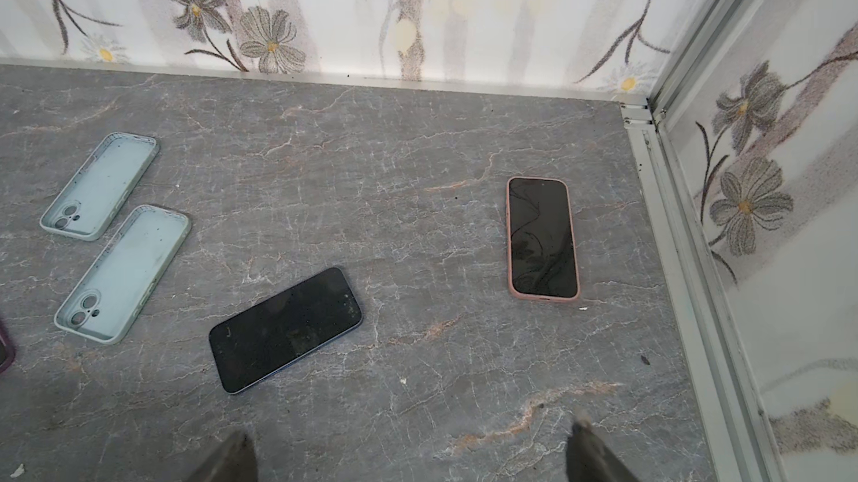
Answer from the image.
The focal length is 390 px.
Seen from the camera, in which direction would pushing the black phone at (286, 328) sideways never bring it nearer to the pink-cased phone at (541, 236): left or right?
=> left
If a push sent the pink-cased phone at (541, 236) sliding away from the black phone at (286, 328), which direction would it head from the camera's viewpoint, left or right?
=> right
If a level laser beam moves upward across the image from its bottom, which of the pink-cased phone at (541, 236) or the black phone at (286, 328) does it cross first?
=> the black phone
